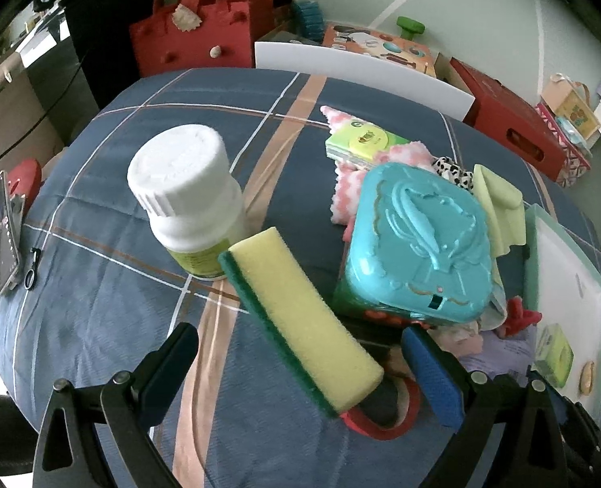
the white-capped bottle observed depth ... 9.8 cm
closest between pixel (232,353) and pixel (317,306) ... pixel (317,306)
front-most of pixel (204,112), pixel (368,249) ... pixel (368,249)
